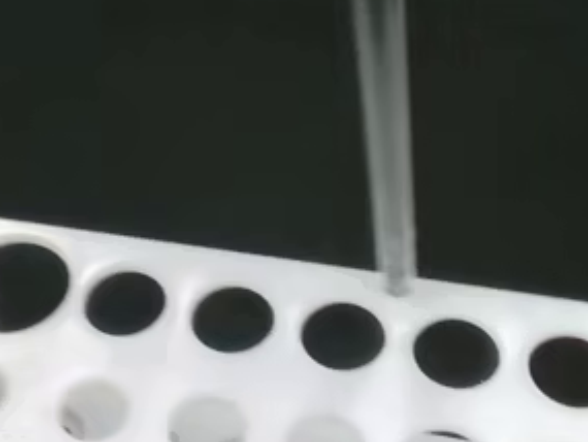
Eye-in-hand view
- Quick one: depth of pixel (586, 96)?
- Close to 498mm.
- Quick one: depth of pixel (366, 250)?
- Close to 450mm.
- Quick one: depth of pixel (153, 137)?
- Close to 481mm.
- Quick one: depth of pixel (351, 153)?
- Close to 478mm.
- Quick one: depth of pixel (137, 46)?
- Close to 511mm.
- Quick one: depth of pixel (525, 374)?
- Close to 314mm.
